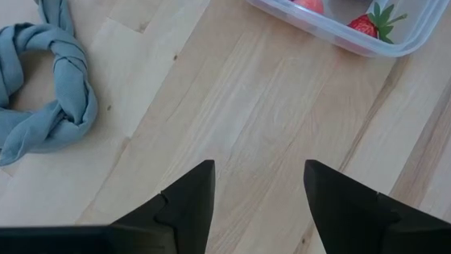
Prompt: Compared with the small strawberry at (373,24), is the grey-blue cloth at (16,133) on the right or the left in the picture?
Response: Left.

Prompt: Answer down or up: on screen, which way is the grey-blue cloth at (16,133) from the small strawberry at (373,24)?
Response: Down.

